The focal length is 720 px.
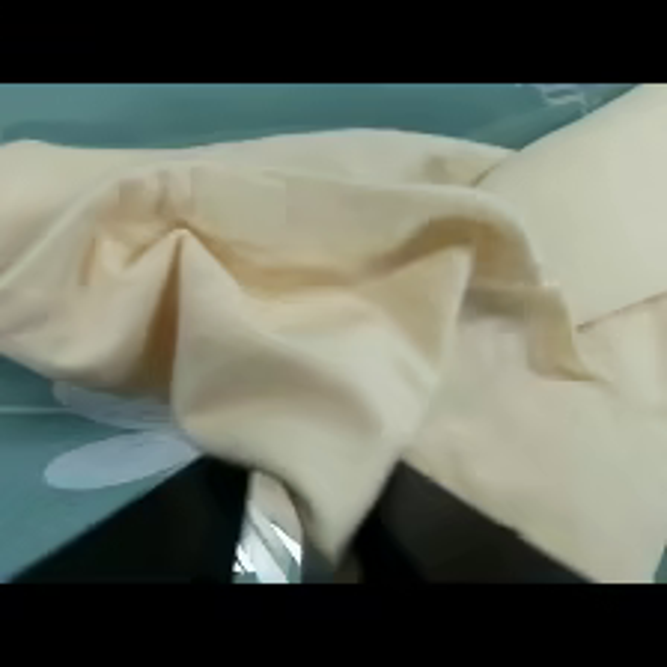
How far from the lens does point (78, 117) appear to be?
0.162m

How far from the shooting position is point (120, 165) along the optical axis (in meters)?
0.168

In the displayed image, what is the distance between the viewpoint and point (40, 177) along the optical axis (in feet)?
0.525

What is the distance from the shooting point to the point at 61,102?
0.523ft

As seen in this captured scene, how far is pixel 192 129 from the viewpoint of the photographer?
0.177m

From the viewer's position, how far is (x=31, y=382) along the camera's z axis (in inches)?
6.70

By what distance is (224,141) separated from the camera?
0.182 metres
